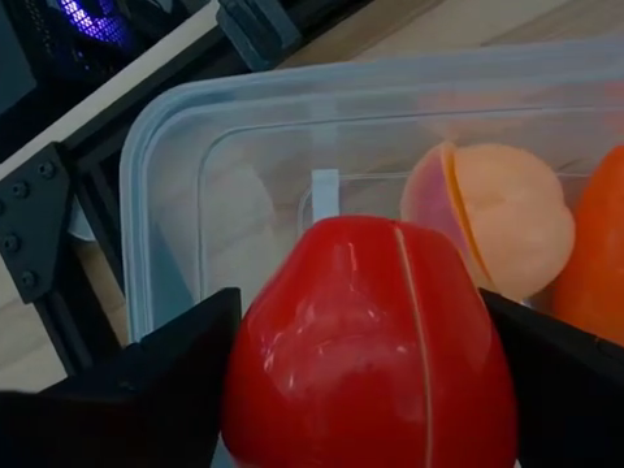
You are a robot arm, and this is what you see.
| pixel (x=232, y=381) camera depth | 8.1 centimetres |
| viewer distance to pixel (x=430, y=412) | 6.8 centimetres |
| pixel (x=391, y=316) depth estimate | 7.2 centimetres |
| pixel (x=264, y=424) depth from viewpoint | 7.3 centimetres |
| depth to pixel (x=55, y=34) | 48.7 centimetres |
| deeper object, pixel (x=118, y=381) vs pixel (x=605, y=34) | Pixel (x=605, y=34) |
